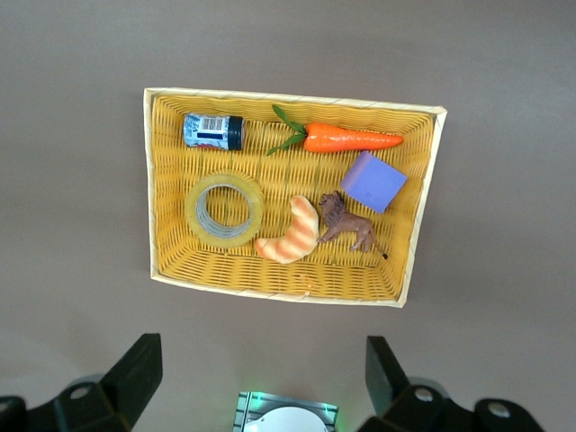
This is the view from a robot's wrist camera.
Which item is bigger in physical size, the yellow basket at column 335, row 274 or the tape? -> the yellow basket
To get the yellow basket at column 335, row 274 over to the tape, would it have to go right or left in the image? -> left
